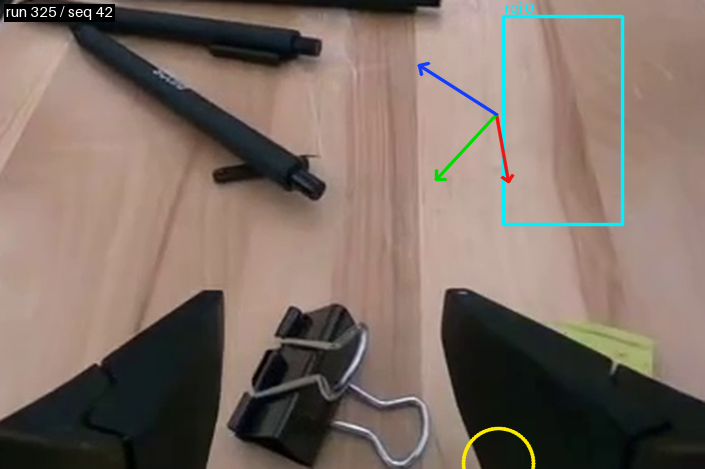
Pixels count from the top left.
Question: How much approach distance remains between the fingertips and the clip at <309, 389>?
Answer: 8 millimetres

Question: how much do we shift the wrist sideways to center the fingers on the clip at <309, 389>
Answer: left 3 millimetres

